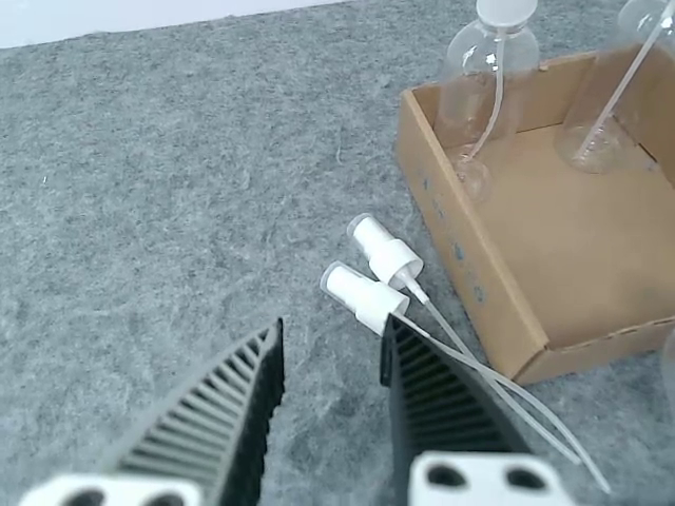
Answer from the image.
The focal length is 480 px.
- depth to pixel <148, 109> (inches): 14
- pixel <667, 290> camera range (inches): 10
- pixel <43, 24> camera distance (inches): 16
